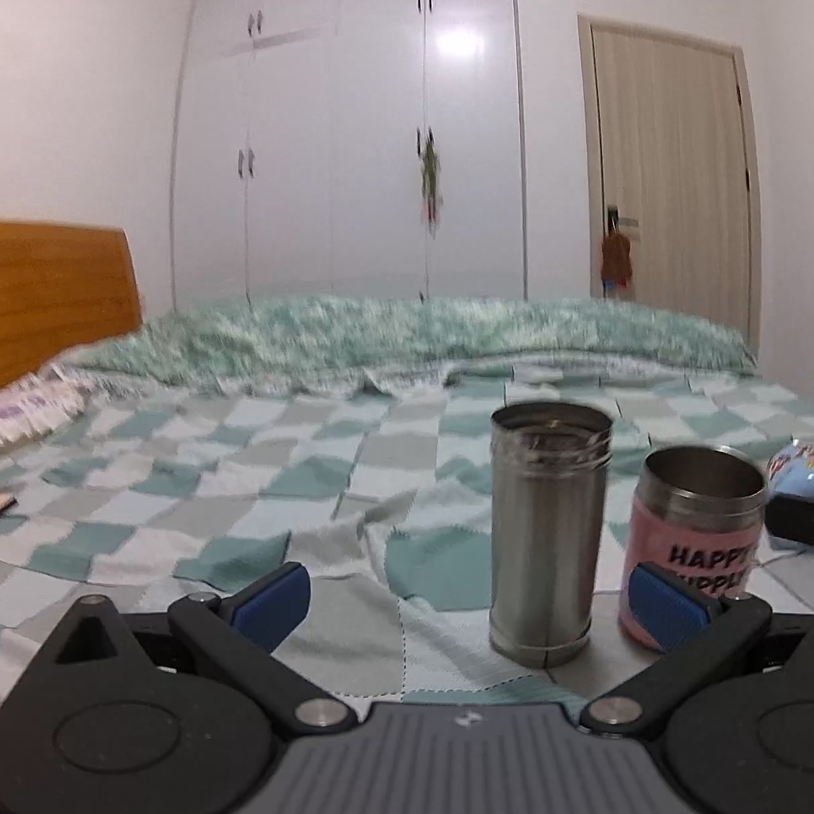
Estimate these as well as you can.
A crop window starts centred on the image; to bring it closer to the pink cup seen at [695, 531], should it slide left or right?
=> Right
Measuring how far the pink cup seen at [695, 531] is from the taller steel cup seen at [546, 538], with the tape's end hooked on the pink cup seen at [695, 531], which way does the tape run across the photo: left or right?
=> Left
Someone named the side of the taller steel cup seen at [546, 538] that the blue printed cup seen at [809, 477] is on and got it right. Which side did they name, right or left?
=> Right
